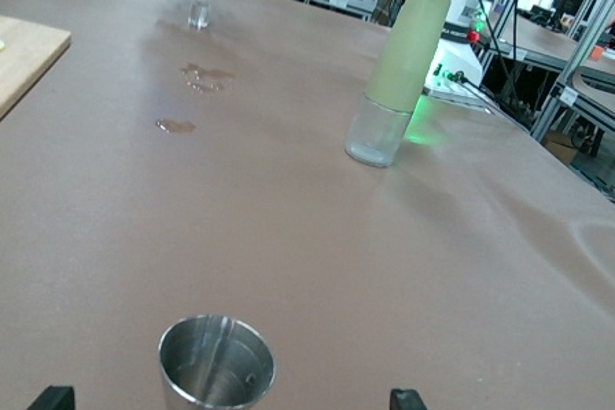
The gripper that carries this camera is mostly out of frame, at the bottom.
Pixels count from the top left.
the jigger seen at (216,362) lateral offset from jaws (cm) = left 1.2
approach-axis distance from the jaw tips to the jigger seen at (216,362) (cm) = 5.8
